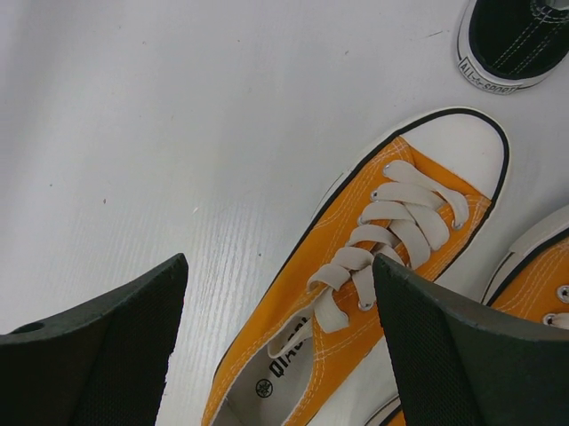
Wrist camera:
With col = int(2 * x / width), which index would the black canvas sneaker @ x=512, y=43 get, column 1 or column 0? column 1
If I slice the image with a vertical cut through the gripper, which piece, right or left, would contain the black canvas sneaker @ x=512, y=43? right
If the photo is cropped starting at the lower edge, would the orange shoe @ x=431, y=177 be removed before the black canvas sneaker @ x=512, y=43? yes
